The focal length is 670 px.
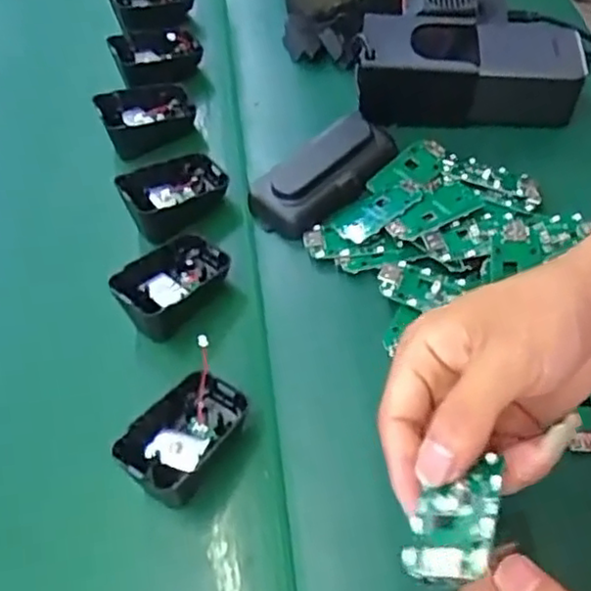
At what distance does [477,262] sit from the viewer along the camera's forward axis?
404 mm

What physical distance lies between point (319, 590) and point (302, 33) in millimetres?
400

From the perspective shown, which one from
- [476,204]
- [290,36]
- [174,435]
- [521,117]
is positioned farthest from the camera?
[290,36]

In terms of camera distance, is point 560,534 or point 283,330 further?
point 283,330

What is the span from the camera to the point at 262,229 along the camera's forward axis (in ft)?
1.48

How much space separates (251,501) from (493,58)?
12.61 inches

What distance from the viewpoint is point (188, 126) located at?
0.51 meters

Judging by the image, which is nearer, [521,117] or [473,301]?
[473,301]

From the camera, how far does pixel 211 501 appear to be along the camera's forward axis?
1.239ft

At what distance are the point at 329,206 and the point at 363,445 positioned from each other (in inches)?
6.10

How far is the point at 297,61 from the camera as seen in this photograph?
0.53m

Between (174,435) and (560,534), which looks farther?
(174,435)

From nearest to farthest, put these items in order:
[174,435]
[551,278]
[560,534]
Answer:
[551,278] < [560,534] < [174,435]

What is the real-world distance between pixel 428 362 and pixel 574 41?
0.990ft

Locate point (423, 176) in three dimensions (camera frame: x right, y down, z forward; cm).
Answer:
(8.9, -8.3, 45.5)

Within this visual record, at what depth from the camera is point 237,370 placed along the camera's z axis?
420 mm

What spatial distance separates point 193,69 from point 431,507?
1.368 ft

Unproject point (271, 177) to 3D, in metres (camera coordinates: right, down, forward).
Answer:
(-0.016, -0.080, 0.448)

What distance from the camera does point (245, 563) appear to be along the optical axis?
353 millimetres

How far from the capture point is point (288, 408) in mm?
401

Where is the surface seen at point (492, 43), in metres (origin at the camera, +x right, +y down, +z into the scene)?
(0.137, -0.176, 0.448)

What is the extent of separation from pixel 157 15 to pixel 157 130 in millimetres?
135

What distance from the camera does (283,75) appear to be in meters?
0.54
